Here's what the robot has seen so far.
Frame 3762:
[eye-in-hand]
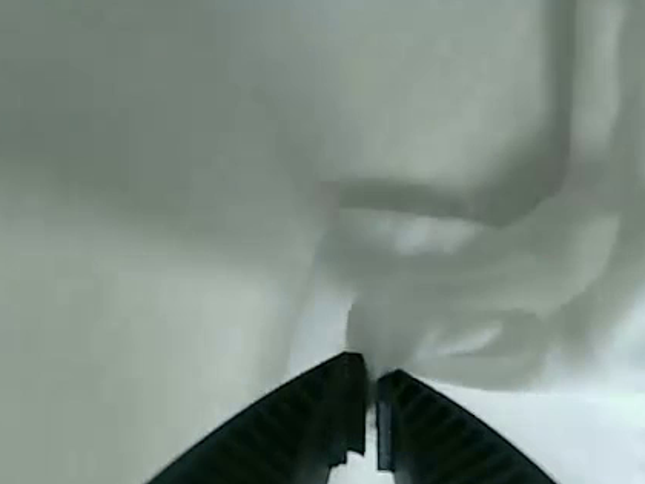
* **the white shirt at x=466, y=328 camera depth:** 14 cm
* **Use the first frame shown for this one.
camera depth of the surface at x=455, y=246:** 13 cm
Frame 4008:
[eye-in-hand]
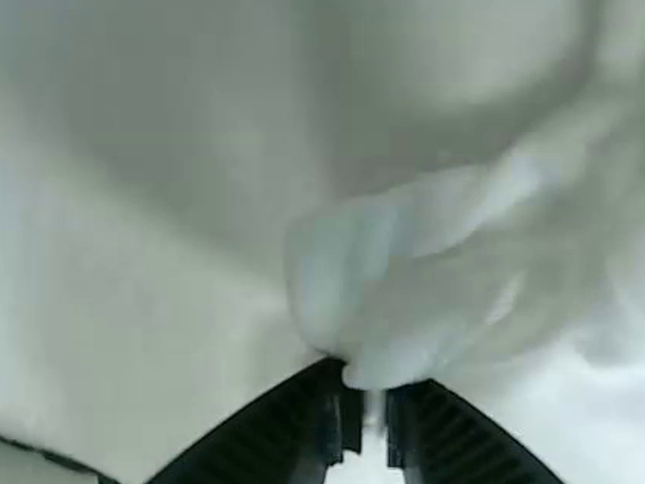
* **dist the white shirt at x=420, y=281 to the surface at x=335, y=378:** 2 cm
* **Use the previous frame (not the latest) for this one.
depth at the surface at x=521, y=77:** 12 cm
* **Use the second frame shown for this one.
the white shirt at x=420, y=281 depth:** 12 cm
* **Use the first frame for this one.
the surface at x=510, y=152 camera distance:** 13 cm
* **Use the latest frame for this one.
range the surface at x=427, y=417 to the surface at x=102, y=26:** 8 cm
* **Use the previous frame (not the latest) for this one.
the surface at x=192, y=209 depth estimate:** 14 cm
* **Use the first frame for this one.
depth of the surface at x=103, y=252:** 14 cm
